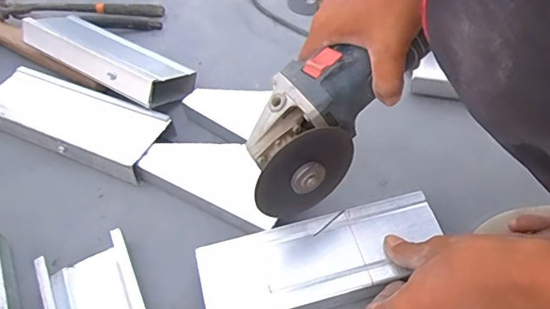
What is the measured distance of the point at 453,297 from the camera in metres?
0.344

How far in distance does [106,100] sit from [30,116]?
8.5cm

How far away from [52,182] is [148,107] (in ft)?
0.439

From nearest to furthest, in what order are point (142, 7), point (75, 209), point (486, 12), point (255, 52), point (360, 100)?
point (486, 12)
point (360, 100)
point (75, 209)
point (255, 52)
point (142, 7)

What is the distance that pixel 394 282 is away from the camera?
42.2 centimetres

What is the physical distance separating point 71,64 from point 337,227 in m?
0.388

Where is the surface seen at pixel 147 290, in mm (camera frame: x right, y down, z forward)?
(-119, 126, 466)

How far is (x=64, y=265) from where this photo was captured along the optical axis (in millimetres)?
485

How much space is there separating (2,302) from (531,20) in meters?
0.450

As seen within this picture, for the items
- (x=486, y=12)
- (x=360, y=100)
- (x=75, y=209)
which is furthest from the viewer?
(x=75, y=209)

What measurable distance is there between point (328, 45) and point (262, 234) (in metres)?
0.176

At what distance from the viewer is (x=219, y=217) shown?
0.495 metres

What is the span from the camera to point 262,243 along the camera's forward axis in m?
0.450

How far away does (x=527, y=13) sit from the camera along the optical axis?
136 mm

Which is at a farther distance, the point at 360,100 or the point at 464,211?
the point at 464,211

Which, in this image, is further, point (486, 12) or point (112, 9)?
point (112, 9)

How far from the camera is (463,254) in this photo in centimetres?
34.6

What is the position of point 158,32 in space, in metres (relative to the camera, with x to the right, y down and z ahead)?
(-0.166, -0.175, 0.721)

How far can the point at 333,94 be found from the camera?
391 millimetres

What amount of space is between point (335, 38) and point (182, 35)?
0.374m

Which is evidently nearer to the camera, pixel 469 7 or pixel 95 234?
pixel 469 7

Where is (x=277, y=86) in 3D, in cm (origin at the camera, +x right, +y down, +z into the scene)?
(0.2, -5.6, 41.1)

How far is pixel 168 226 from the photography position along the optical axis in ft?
1.657
